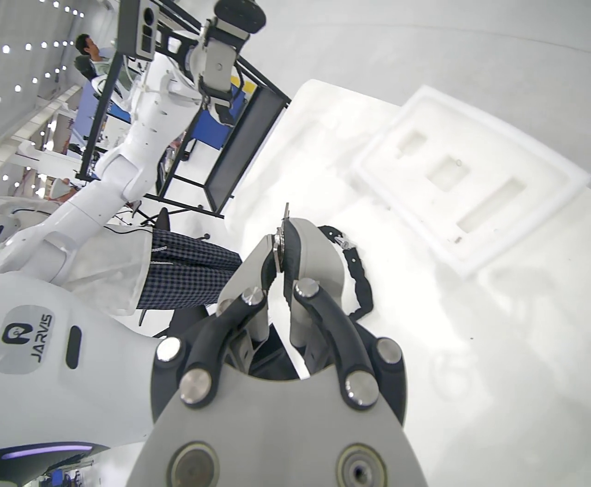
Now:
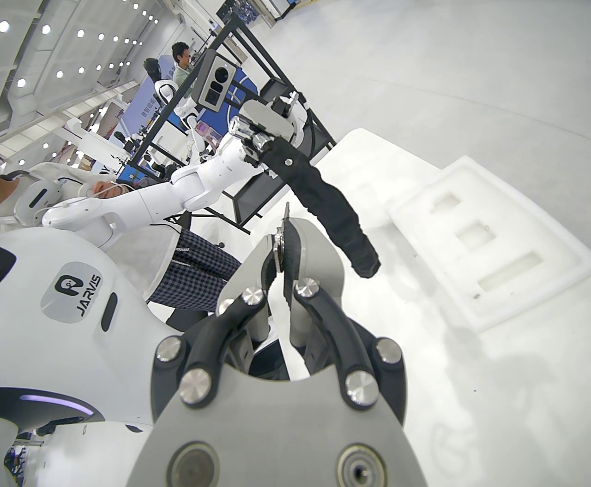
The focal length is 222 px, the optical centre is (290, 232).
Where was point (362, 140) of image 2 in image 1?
[316, 91]
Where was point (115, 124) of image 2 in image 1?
[68, 136]
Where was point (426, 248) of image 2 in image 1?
[398, 199]
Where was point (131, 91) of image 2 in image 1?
[76, 97]
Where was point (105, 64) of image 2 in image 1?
[40, 75]
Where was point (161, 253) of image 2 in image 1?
[138, 259]
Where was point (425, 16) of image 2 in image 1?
out of view
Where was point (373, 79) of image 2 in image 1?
[323, 21]
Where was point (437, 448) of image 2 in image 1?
[440, 403]
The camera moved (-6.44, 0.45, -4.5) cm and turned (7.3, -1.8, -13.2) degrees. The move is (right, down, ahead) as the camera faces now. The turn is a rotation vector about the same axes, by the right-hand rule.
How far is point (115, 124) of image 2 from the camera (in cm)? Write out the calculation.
Match in image 1: (68, 136)
Lens distortion: too large to triangulate
Depth ≈ 557.3 cm
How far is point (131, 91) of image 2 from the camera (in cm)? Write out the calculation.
Match in image 1: (76, 97)
Lens distortion: too large to triangulate
Depth ≈ 583.4 cm
